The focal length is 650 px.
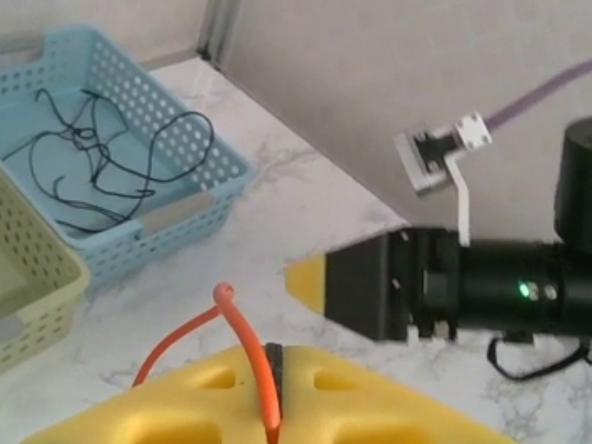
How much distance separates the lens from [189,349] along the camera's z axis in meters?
0.57

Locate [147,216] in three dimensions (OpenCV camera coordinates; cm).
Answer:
(-12.5, -0.5, 54.4)

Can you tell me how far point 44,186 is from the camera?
2.103 ft

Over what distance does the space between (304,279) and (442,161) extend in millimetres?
107

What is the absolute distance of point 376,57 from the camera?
81.6 centimetres

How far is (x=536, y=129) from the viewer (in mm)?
725

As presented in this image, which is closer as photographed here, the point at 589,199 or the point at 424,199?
the point at 589,199

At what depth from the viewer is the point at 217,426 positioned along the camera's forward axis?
2.84 inches

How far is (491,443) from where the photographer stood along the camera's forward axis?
70mm

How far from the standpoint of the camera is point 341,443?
74 mm

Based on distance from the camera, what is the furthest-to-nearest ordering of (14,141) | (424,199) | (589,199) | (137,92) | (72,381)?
(424,199) > (137,92) > (14,141) > (72,381) > (589,199)

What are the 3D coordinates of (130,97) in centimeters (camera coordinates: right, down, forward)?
(-18.7, -14.1, 72.1)

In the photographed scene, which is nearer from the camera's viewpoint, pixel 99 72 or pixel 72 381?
pixel 72 381

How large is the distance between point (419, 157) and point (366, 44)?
18.58 inches

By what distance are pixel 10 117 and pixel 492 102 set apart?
53.9 cm

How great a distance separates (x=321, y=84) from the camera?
88.7 cm

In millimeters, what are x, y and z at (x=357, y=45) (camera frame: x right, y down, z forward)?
(79, -226, 827)

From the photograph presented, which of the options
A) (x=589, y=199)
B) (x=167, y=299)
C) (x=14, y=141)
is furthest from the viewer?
(x=14, y=141)

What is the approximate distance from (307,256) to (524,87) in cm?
30.1

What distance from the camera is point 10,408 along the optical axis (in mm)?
483

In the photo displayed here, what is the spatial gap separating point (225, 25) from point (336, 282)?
2.195 ft

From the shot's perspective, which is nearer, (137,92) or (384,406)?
(384,406)

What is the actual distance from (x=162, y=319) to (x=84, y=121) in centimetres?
27.5
